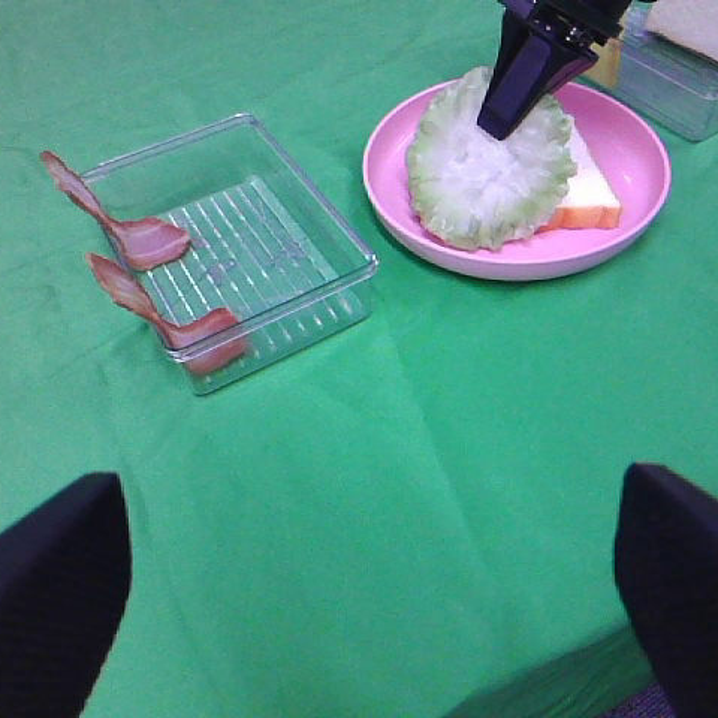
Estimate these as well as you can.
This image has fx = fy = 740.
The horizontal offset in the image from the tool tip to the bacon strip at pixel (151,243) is 0.147 m to the left.
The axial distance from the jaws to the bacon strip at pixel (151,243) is 0.405 m.
